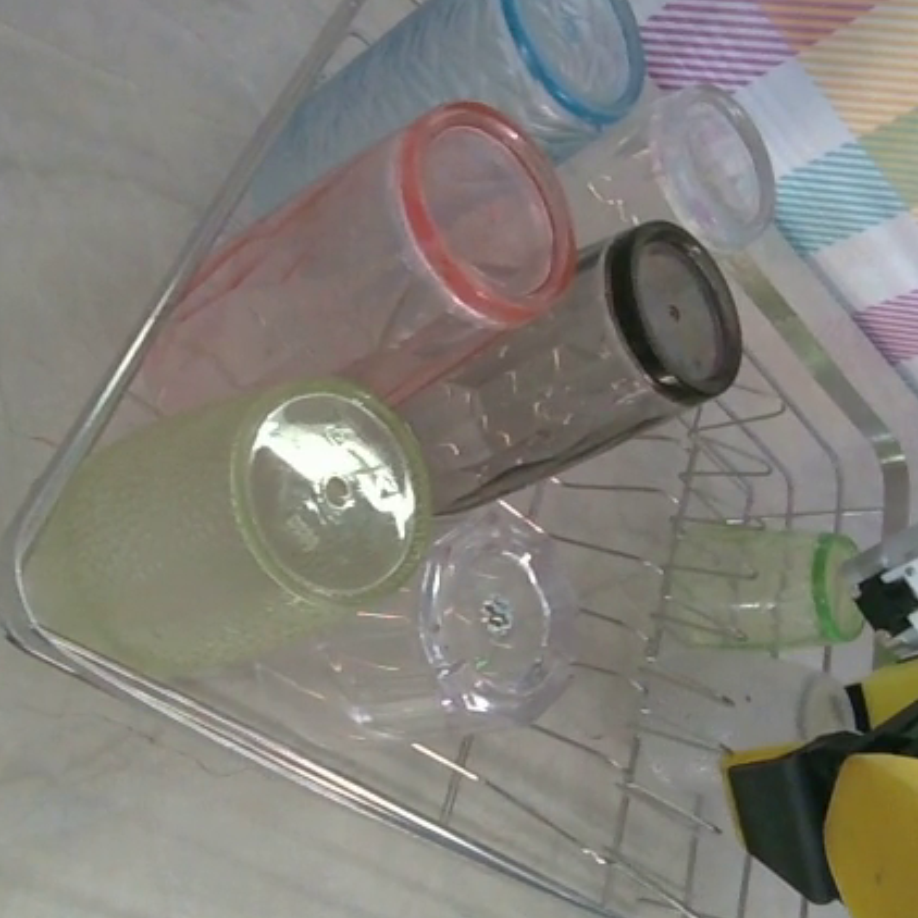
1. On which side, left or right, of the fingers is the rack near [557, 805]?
Right.
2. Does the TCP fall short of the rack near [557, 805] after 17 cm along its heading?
yes
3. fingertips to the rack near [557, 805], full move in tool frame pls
8.2 cm to the right, 25.6 cm down, 24.1 cm forward.
